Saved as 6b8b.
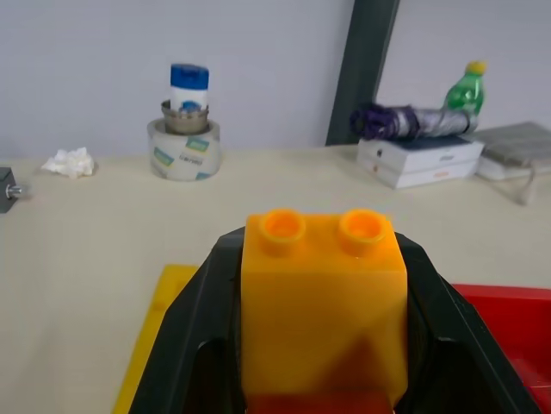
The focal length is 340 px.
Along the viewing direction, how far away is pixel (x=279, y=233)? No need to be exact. roughly 3 inches
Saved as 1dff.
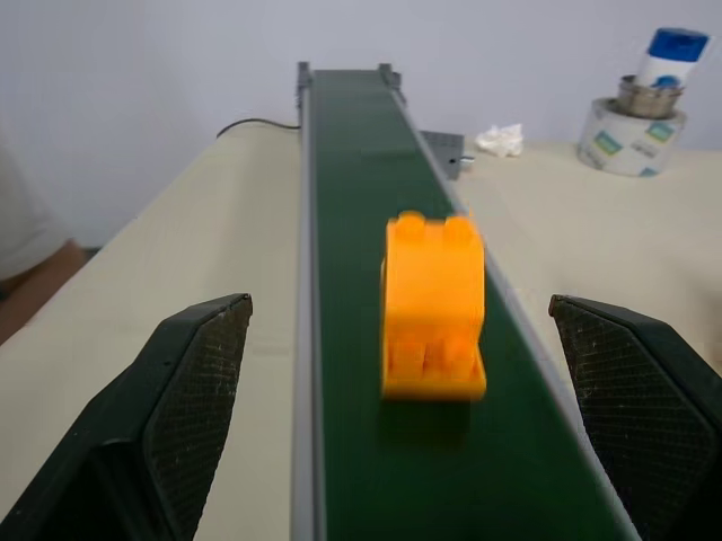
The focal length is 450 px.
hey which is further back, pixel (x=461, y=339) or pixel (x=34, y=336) pixel (x=34, y=336)
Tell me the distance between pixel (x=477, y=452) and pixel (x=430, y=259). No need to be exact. roughly 2 inches
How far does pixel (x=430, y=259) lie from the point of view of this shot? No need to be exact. roughly 5 inches
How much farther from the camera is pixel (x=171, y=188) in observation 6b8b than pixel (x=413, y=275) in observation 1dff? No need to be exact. 12 inches
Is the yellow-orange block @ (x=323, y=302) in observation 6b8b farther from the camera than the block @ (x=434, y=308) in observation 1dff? no
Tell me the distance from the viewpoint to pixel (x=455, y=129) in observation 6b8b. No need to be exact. roughly 21 inches
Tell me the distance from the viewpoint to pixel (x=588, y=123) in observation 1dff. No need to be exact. roughly 19 inches
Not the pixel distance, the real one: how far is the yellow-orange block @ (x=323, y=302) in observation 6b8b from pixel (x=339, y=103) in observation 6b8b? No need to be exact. roughly 36 inches
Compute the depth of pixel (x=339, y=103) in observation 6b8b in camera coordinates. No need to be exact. roughly 36 inches
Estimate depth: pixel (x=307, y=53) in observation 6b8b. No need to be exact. roughly 33 inches
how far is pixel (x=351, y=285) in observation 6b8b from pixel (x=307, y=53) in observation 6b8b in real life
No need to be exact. roughly 35 inches
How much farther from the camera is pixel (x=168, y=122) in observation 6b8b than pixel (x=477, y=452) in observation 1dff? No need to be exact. 12 inches
